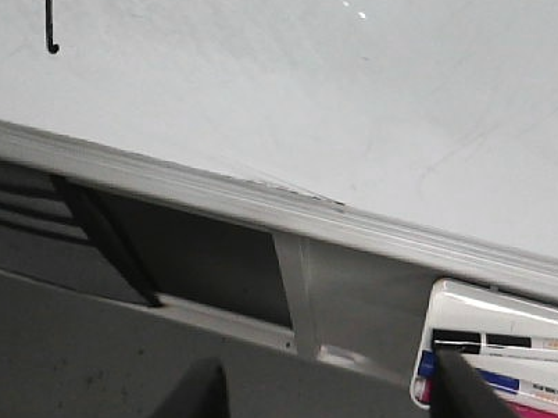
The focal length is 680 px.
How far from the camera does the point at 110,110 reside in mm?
331

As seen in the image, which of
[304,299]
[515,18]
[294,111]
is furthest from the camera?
[304,299]

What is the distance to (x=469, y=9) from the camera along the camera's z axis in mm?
262

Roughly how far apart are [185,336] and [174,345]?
22 mm

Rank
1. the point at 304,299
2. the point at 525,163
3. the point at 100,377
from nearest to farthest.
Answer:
the point at 525,163
the point at 304,299
the point at 100,377

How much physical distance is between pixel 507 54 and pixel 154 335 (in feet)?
3.24

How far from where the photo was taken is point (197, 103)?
31.5cm

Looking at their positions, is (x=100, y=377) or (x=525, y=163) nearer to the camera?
(x=525, y=163)

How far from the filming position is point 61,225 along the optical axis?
0.55 m

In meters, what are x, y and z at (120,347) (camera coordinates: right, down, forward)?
(-0.265, 0.233, 1.160)

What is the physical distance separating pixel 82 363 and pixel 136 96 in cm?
92.5

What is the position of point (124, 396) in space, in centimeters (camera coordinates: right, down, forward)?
(-25.0, 30.4, 112.2)

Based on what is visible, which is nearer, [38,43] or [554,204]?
[554,204]

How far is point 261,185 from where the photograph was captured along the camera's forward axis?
12.71 inches

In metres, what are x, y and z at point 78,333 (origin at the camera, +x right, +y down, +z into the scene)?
(-0.338, 0.212, 1.179)

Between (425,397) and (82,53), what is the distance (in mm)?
280

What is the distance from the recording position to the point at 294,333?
25.20 inches

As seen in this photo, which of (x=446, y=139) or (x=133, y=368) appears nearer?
(x=446, y=139)

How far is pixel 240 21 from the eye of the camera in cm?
29.3

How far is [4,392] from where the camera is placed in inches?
45.44

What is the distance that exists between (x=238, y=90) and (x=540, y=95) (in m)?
0.13

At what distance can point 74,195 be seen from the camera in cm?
49.9

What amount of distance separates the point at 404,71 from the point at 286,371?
2.949 ft
